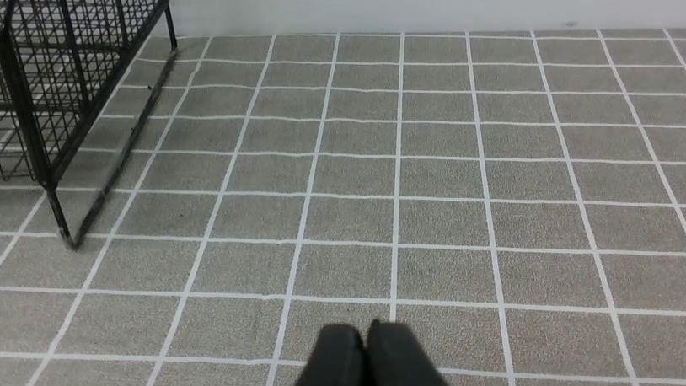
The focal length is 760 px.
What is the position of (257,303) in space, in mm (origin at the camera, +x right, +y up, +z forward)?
(-39, -51, 353)

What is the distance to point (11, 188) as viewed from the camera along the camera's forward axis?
0.43 meters

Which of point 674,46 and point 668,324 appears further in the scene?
point 674,46

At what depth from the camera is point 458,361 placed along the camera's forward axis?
32.2 cm

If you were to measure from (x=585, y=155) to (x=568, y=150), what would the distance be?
0.034 ft

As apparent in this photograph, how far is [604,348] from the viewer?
1.072 feet

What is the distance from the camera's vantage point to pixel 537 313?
34.5 centimetres

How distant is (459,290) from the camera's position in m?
0.36

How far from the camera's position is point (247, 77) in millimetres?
537

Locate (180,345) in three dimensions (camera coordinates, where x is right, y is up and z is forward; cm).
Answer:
(-7.0, -6.6, 33.3)

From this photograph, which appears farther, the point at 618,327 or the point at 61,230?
the point at 61,230

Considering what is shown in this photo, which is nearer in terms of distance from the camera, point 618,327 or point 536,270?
point 618,327

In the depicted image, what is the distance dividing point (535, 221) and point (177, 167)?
20.5 cm

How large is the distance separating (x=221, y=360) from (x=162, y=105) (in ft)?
0.77

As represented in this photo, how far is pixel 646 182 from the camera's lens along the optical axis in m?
0.42

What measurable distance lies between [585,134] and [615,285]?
13.6 cm

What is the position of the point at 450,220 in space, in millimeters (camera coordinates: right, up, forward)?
(56, -14, 400)

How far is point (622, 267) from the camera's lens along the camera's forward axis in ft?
1.21

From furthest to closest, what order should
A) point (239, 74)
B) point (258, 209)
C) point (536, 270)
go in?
point (239, 74)
point (258, 209)
point (536, 270)

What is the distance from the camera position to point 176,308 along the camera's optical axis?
0.35 meters

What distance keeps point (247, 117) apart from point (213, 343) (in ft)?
0.64

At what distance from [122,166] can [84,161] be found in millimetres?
24

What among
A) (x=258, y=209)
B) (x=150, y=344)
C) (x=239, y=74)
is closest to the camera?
(x=150, y=344)
